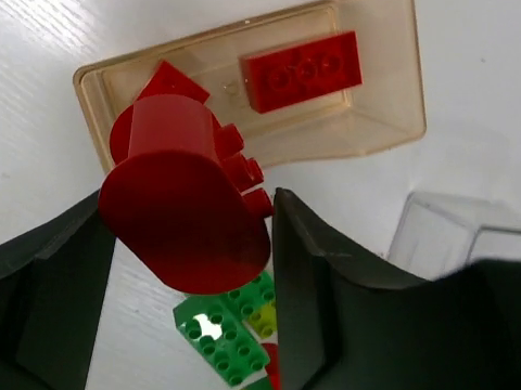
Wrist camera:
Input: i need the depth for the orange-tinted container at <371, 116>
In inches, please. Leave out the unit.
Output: 11.0
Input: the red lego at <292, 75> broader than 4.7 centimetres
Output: no
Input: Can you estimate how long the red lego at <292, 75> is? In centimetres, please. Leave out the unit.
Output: 6.7
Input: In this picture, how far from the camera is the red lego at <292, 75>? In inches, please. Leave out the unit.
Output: 9.5
